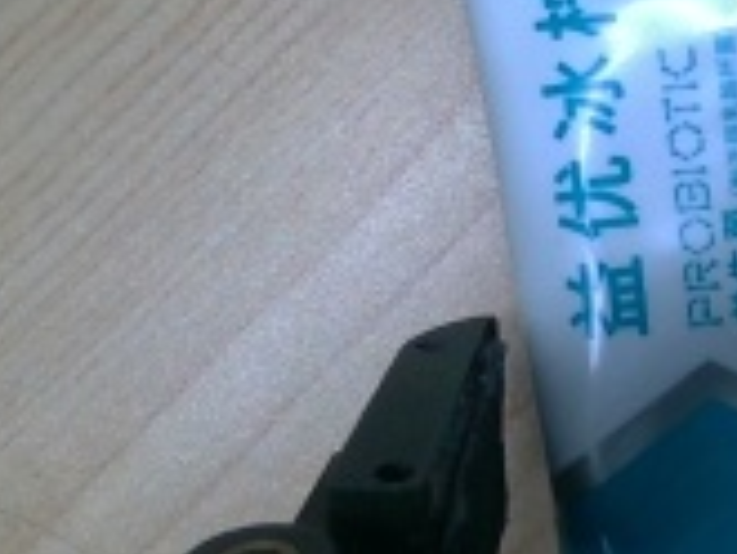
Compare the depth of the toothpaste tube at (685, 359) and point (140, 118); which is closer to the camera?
The toothpaste tube at (685, 359)
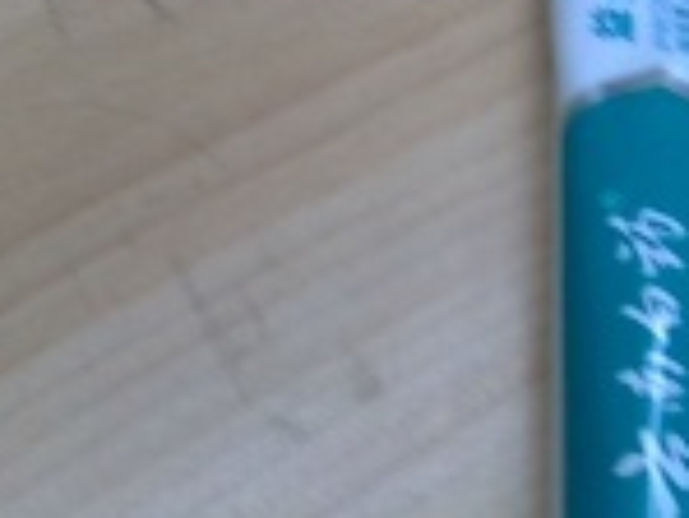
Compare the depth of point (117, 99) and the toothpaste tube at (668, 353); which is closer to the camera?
The toothpaste tube at (668, 353)
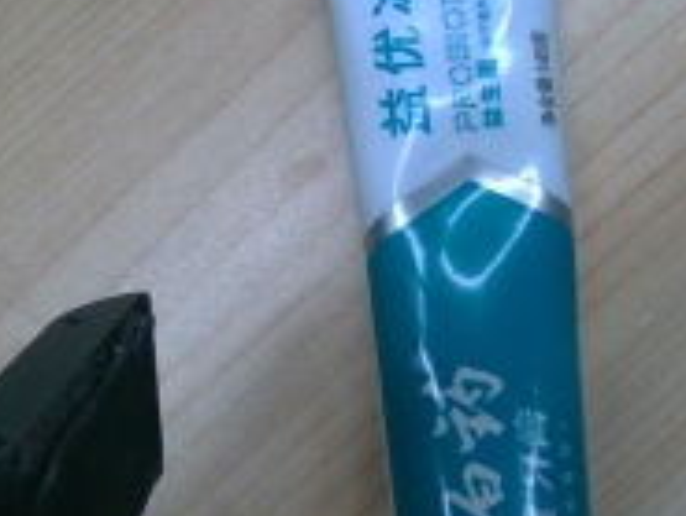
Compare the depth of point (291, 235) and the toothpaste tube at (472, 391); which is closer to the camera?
The toothpaste tube at (472, 391)
